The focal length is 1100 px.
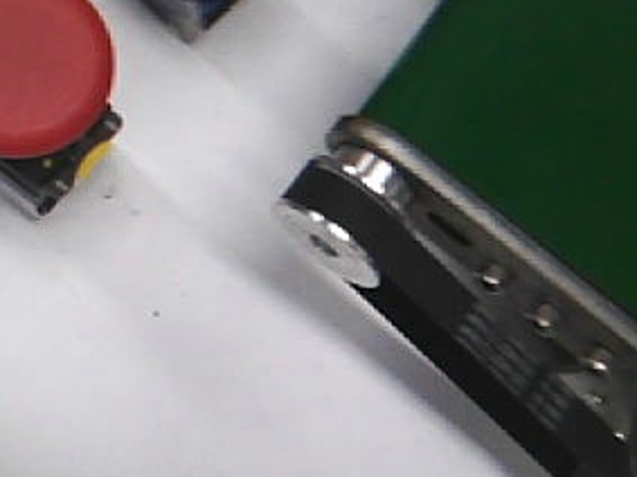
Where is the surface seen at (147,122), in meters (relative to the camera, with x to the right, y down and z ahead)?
(-0.045, -0.031, 0.290)

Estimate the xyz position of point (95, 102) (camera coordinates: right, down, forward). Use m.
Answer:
(-0.044, -0.027, 0.215)

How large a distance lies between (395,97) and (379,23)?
80 mm

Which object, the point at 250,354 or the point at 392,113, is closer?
the point at 392,113

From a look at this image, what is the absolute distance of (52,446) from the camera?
0.889ft

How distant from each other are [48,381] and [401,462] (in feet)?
0.304

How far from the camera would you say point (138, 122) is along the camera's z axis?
0.289 metres

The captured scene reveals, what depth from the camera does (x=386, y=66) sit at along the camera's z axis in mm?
308

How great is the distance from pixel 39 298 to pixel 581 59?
0.467ft

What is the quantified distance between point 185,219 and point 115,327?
0.109 feet

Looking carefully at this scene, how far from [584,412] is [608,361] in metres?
0.014

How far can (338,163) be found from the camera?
0.753 ft

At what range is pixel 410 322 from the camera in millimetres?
254

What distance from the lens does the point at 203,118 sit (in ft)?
0.963

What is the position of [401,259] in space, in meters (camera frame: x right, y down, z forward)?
(0.017, 0.004, 0.228)

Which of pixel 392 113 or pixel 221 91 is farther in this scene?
pixel 221 91

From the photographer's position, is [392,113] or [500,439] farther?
[500,439]

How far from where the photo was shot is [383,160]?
0.231 meters

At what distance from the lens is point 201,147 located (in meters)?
0.292

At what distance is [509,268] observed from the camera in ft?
0.786

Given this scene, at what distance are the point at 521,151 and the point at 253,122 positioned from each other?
85 mm
